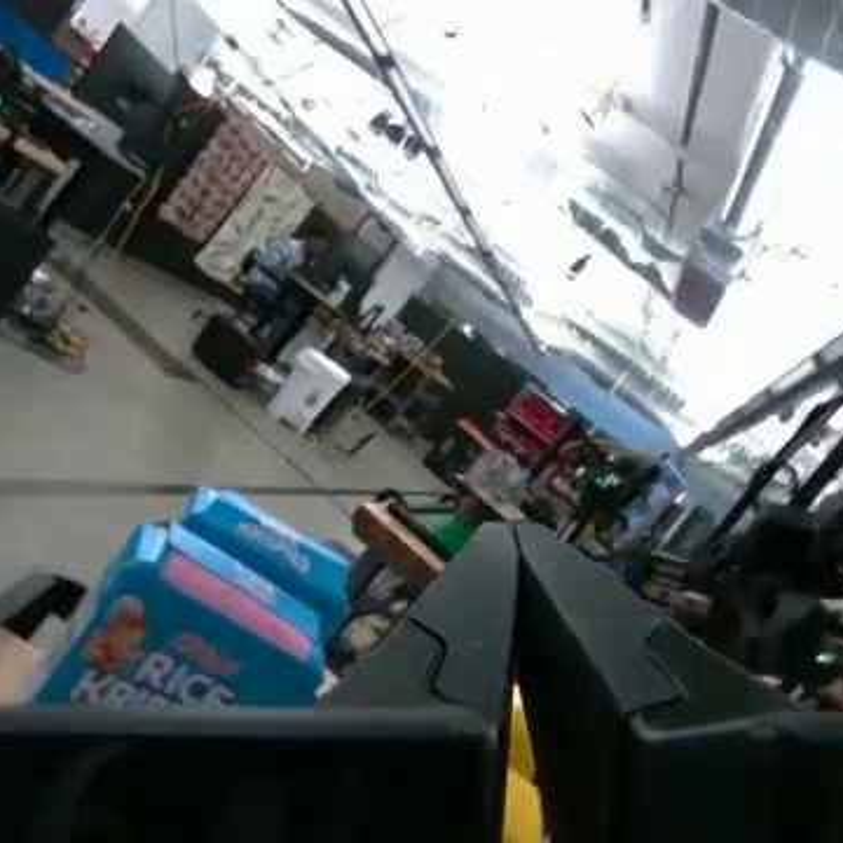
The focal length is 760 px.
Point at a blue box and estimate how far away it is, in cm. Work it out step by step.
Pixel: (193, 635)
Endpoints: (76, 617), (314, 617)
Size in the image = 314 − 76 = 238 px
True size ≈ 7.7 cm
Depth = focal length × true size / size in the image = 760 × 7.7 / 238 = 24.6 cm
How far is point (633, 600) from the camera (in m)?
0.079
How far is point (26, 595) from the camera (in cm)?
33.5
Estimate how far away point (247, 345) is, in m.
5.444
